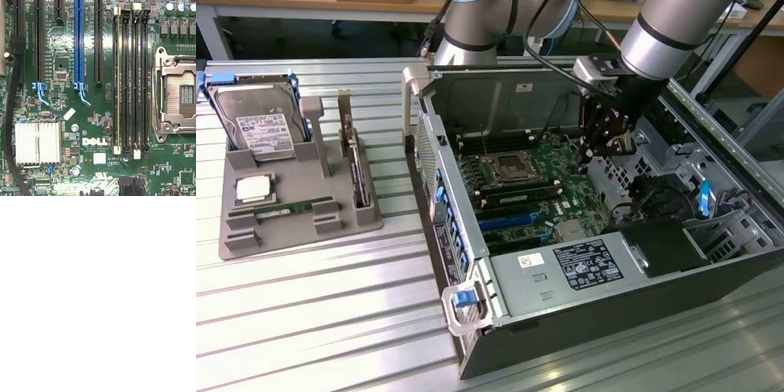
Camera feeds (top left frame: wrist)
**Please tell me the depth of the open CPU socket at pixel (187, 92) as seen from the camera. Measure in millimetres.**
242

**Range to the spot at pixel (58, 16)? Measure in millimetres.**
243

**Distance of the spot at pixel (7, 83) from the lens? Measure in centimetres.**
24.9

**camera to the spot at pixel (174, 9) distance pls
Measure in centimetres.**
24.9

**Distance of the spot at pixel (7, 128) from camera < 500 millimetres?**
yep

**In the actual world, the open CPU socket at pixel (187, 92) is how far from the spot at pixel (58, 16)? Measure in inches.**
6.2

